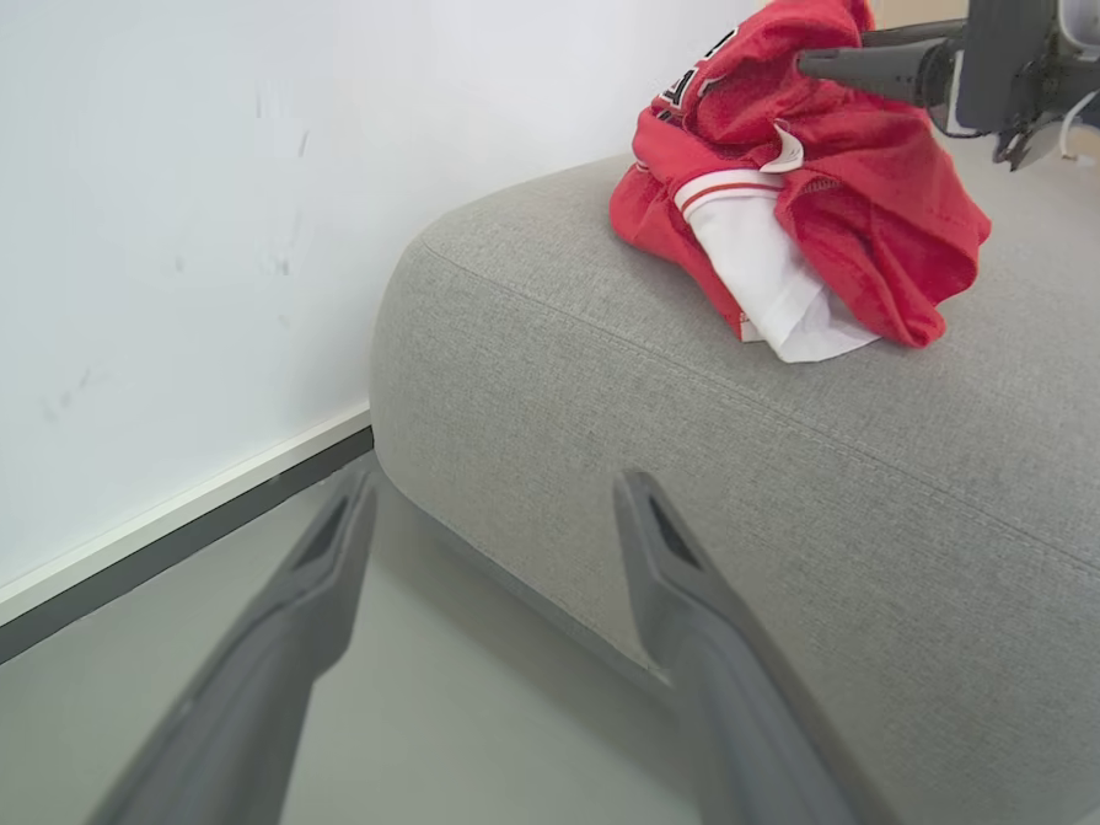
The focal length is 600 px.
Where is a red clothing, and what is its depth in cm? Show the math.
Location: (847, 209)
Opposite edges: (707, 53), (867, 345)
Span in the image = √((867 − 707)² + (345 − 53)²) = 333 px
Real span ≈ 18.7 cm
Distance = focal length × real span / span in the image = 600 × 18.7 / 333 = 33.7 cm
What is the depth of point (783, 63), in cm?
31.7
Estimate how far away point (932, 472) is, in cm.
28.6
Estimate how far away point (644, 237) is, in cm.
36.3
